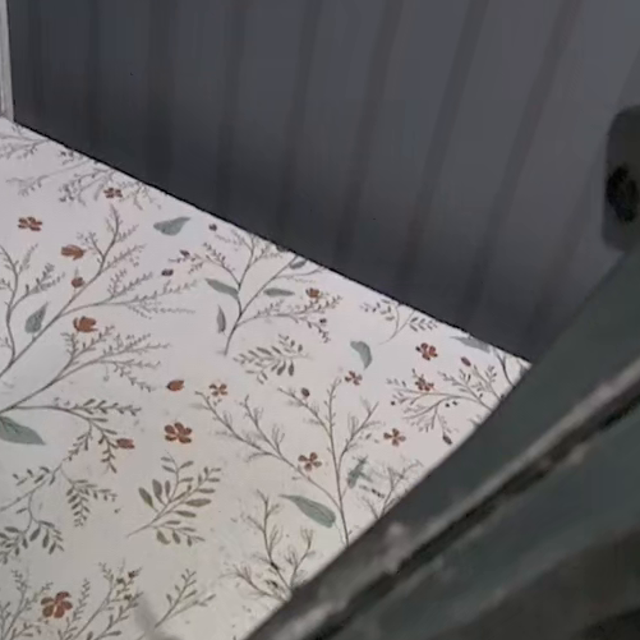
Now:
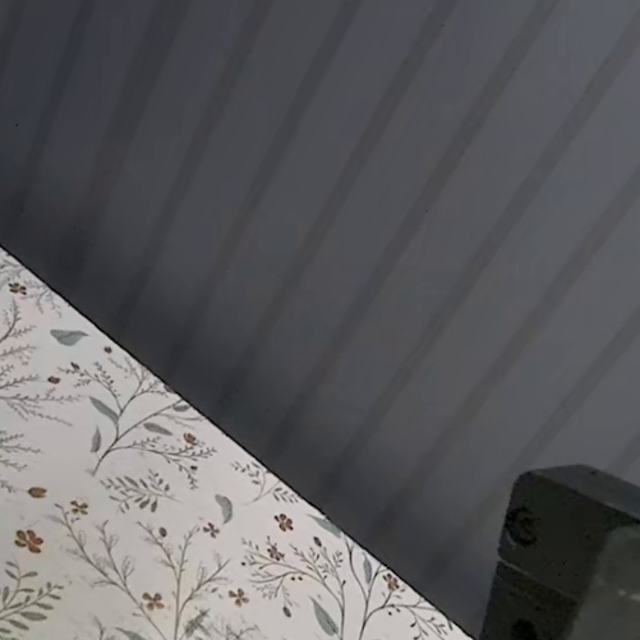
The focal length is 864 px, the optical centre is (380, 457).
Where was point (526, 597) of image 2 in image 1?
moved
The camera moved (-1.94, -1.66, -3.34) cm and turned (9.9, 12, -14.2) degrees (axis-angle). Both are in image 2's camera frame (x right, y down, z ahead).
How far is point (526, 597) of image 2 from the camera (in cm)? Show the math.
In image 1: it moved, so can't triangulate
Depth by eye ≈ 18.2 cm
